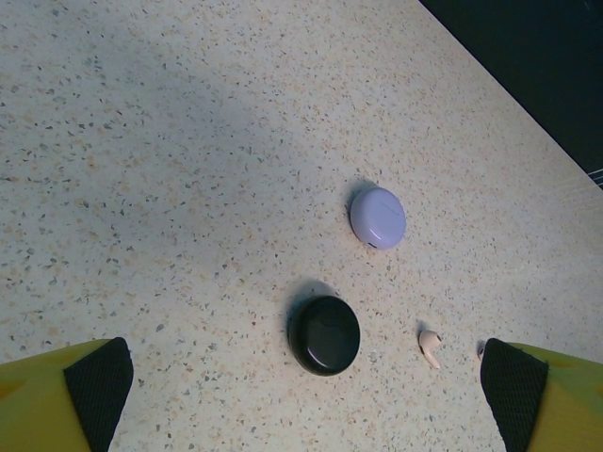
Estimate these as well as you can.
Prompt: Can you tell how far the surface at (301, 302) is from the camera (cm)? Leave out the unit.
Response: 24.2

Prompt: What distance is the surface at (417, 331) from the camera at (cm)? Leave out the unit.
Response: 29.5

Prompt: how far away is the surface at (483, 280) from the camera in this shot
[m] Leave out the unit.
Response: 0.365

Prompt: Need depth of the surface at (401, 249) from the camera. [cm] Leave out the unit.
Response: 31.0

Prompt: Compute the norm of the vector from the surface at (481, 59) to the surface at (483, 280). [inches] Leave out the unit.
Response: 12.4

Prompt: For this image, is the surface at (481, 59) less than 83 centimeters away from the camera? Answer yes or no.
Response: yes

